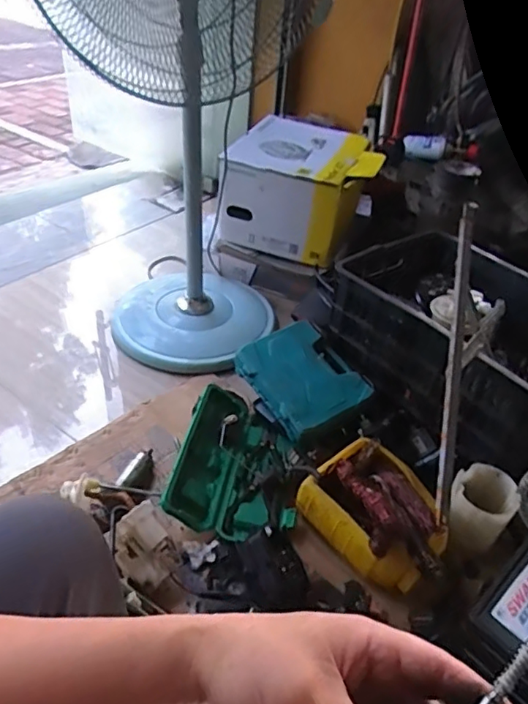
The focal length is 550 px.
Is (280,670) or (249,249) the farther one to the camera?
(249,249)

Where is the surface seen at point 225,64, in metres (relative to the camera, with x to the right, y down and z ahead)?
(-0.068, -0.511, 0.976)

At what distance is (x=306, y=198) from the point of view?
1.312 metres

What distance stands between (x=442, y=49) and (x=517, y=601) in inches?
62.33

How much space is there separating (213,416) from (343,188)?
638 mm

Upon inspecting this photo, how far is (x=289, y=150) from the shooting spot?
1.439 metres

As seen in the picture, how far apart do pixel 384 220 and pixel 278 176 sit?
1.631ft

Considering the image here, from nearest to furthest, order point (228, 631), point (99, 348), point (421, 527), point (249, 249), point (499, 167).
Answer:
point (228, 631)
point (421, 527)
point (249, 249)
point (499, 167)
point (99, 348)

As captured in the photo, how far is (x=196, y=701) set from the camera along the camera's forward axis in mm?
274

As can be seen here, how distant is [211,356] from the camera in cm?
127.5

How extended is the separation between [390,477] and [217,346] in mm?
561

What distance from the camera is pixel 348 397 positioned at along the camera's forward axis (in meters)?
1.056

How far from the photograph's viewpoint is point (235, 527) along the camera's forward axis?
90.4 centimetres

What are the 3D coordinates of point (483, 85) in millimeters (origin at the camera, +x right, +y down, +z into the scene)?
(638, -777, 1601)

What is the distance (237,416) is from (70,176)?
1893 millimetres

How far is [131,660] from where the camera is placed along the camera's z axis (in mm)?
282

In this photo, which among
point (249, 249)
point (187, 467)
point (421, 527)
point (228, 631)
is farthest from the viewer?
point (249, 249)

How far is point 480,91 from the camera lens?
62.34 inches

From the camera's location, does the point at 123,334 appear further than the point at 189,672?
Yes

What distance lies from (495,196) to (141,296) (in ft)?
3.743

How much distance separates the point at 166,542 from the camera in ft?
2.644

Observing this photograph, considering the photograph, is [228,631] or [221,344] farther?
[221,344]

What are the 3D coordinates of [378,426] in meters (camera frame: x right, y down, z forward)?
(0.214, 0.139, 1.028)
